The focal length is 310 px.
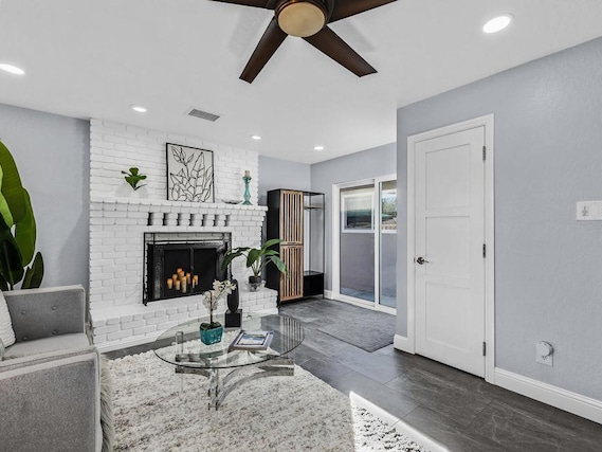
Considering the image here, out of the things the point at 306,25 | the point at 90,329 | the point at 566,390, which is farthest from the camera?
the point at 90,329

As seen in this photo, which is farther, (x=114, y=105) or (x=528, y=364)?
(x=114, y=105)

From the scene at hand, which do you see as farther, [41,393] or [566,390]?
[566,390]

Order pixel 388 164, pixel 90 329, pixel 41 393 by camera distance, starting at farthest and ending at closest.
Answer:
pixel 388 164
pixel 90 329
pixel 41 393

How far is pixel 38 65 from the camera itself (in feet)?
7.76

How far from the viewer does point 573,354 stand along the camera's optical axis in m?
2.01

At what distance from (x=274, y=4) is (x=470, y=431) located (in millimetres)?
2549

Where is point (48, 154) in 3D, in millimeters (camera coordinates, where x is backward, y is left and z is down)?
(-3307, 2692, -767)

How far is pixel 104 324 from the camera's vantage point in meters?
3.08

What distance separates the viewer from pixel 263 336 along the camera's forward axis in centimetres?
221

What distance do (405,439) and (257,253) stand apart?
9.31ft

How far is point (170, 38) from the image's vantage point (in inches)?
79.6

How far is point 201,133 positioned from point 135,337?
251 cm

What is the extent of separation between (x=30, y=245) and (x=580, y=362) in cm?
437

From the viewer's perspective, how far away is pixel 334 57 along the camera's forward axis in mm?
1840

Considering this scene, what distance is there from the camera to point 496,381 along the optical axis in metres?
2.33

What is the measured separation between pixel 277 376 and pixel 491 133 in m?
2.52

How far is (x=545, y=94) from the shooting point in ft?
7.08

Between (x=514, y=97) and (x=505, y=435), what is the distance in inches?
90.4

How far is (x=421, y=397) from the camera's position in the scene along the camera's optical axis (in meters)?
2.17

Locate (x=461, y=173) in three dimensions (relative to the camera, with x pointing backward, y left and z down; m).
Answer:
(-2.59, -1.37, -0.45)

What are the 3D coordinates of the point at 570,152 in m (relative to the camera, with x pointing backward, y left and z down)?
(-2.04, -1.82, -0.49)

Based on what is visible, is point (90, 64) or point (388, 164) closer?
point (90, 64)
